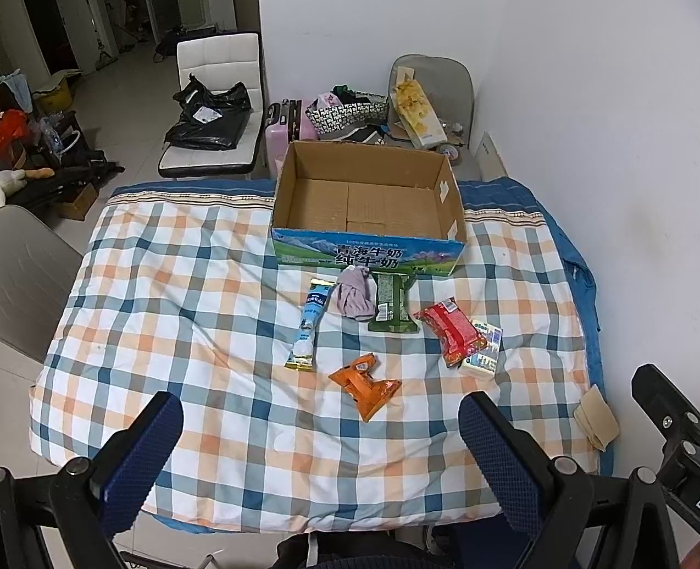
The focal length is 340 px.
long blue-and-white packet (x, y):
[309, 323]
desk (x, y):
[185, 307]
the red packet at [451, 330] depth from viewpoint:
22 inches.
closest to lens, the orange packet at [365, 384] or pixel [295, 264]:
The orange packet at [365, 384].
